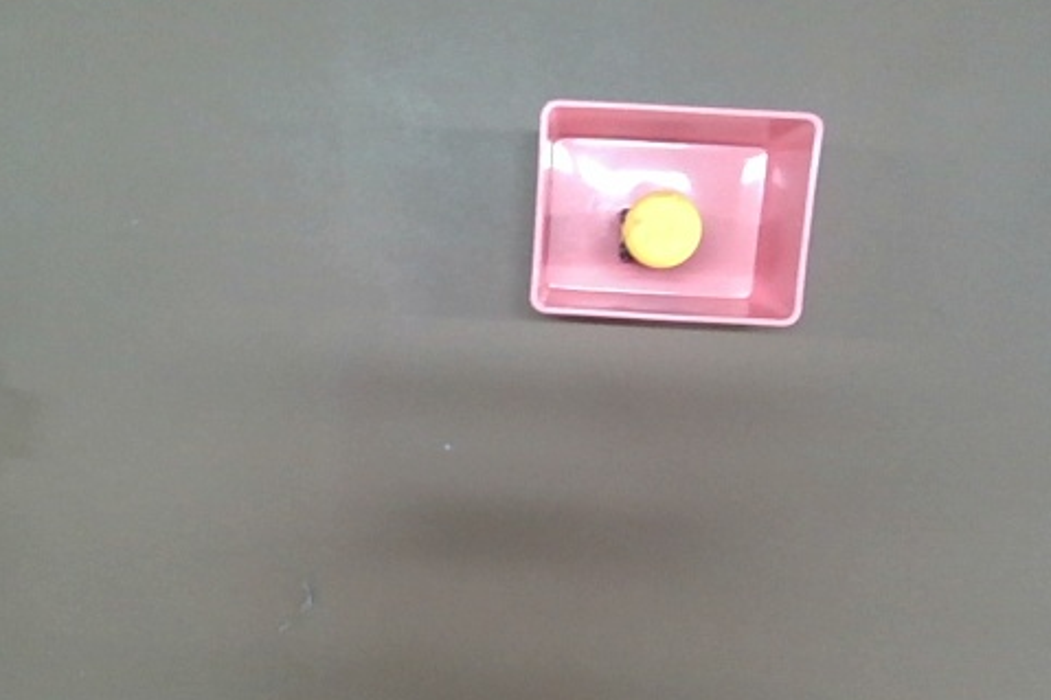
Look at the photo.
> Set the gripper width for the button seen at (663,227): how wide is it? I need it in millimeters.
Close to 41 mm.
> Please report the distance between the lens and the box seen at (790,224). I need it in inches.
Roughly 18.5 in.
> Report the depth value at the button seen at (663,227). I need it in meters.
Close to 0.430 m.
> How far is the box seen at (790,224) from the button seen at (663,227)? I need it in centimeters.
Estimated: 8.9 cm.
